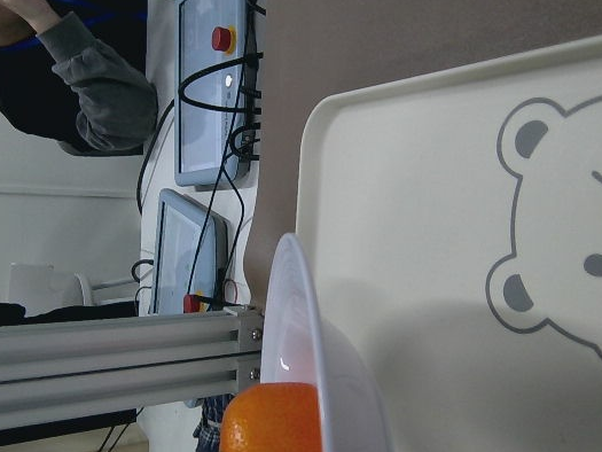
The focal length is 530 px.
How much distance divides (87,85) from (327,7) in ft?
2.164

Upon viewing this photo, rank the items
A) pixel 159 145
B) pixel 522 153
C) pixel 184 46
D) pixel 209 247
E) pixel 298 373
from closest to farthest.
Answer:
pixel 522 153
pixel 298 373
pixel 209 247
pixel 184 46
pixel 159 145

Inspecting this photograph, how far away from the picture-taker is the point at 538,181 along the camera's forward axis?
237 mm

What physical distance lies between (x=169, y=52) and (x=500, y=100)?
2.672 ft

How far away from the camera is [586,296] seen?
0.218 metres

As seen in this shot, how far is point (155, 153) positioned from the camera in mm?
993

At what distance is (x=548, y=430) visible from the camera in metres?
0.230

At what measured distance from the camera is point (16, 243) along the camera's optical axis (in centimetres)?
210.5

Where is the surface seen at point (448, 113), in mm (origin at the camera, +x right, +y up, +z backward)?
(77, 59, -280)

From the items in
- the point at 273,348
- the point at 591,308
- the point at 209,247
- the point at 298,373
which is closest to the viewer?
the point at 591,308

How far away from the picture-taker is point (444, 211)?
28.1cm

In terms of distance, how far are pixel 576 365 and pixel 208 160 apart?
59.1 centimetres

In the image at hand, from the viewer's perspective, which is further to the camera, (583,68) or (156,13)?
(156,13)

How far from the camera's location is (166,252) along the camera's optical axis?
0.874m

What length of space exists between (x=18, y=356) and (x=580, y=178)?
1.110 feet

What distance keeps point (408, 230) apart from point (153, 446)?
0.904 m

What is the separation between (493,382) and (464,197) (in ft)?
0.297

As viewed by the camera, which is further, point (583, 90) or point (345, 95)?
point (345, 95)

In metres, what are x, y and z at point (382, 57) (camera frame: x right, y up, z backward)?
(0.049, 0.102, -0.324)

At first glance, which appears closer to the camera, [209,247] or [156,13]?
[209,247]

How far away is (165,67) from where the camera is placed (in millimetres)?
974

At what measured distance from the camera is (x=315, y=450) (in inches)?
7.54

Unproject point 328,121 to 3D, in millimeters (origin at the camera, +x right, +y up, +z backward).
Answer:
(19, 72, -365)
